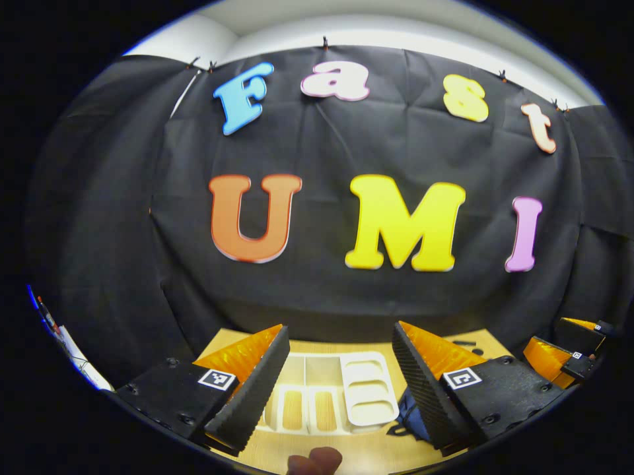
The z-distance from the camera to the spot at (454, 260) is 20.7 in.
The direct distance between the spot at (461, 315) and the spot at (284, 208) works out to 28.1 in.
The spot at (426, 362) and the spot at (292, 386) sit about 19.0 in from each other.
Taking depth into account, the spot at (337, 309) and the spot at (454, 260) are 15.6 in apart.
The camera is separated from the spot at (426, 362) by 2.9 in.
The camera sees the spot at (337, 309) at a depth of 23.7 in.
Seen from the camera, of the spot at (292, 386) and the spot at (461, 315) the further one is the spot at (461, 315).
